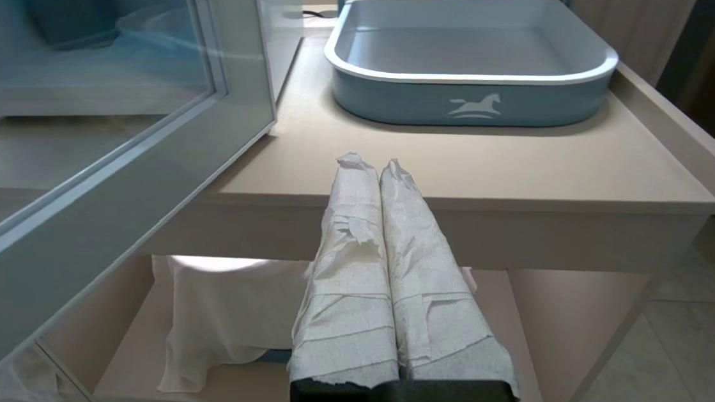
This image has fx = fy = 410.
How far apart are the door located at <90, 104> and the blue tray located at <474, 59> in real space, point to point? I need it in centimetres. approximately 53.7 cm
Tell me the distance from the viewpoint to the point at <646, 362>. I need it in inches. approximately 49.7 in
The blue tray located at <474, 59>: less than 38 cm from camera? no
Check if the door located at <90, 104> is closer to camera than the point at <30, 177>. no
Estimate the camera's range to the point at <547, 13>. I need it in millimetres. approximately 700 mm
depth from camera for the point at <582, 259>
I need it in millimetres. approximately 447 mm
